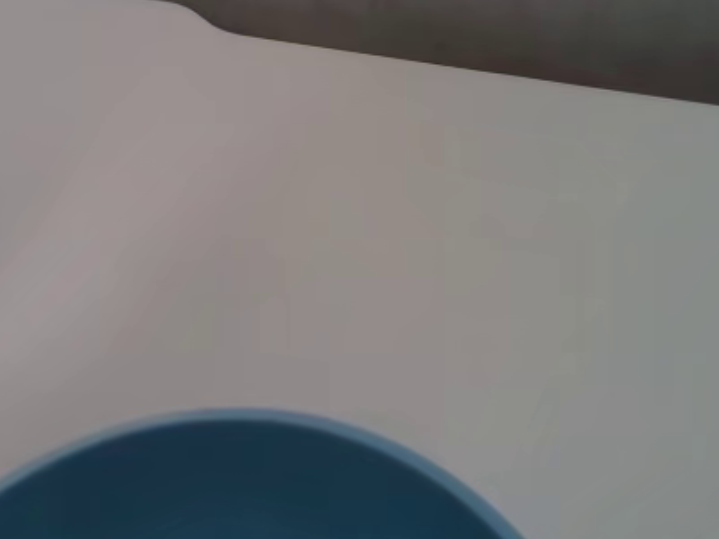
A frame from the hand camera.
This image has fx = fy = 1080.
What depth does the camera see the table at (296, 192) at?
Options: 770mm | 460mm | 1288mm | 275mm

460mm

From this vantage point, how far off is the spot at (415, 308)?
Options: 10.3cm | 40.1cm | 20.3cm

40.1cm

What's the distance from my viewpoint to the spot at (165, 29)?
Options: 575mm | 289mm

575mm

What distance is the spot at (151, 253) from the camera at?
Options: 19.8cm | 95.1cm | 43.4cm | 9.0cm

43.4cm

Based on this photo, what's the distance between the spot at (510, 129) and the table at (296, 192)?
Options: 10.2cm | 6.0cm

10.2cm

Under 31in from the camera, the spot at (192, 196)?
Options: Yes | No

Yes

